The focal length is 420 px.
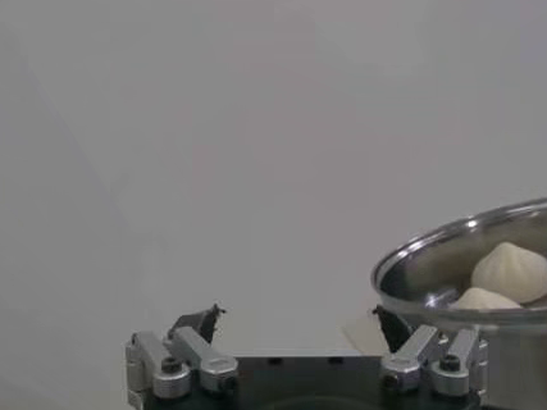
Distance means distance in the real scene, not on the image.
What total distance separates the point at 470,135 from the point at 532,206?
0.674 feet

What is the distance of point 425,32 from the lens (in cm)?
60.6

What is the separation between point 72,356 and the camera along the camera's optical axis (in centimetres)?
62.8

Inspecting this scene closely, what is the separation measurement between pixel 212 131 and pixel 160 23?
159 millimetres

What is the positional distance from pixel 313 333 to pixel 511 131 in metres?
0.432

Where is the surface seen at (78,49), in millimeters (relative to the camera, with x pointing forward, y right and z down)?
(579, -265, -211)

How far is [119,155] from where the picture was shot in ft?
1.964

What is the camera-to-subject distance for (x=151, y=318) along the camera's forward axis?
629 millimetres

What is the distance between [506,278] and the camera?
1.304 feet

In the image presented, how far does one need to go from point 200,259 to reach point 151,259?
7.1 centimetres

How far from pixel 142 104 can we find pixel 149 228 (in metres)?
0.176

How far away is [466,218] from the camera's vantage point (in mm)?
473

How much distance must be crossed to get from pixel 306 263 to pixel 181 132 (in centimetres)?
26.4

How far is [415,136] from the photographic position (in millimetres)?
622

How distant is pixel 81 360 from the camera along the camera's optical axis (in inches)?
24.81

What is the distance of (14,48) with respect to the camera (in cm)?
57.4

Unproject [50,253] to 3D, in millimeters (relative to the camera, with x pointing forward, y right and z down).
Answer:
(609, -324, 70)

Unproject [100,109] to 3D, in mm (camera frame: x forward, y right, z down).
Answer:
(590, -241, -132)
